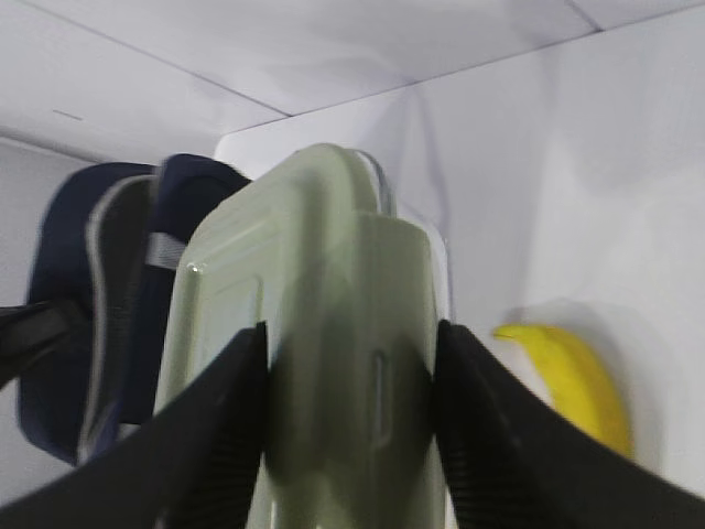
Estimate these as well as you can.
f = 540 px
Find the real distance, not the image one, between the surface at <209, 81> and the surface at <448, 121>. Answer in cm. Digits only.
28.3
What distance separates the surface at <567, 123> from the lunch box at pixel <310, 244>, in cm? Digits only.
32.2
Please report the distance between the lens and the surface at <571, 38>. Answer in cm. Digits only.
39.0
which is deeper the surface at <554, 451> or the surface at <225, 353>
surface at <225, 353>
